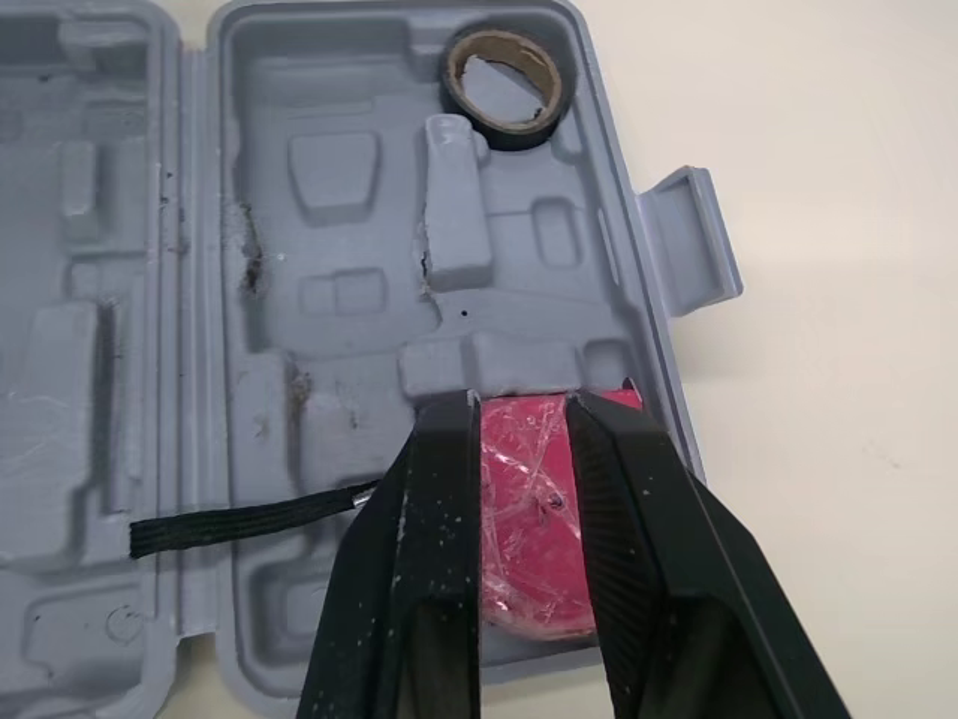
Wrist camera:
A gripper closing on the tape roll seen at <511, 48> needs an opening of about 4.3 centimeters.
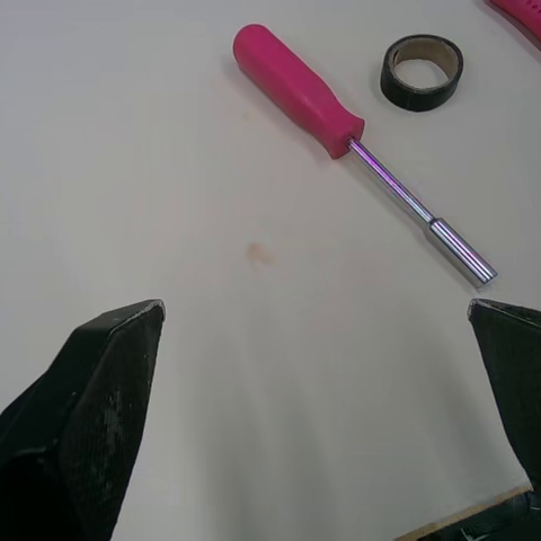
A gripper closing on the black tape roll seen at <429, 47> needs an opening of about 3.8 centimeters.
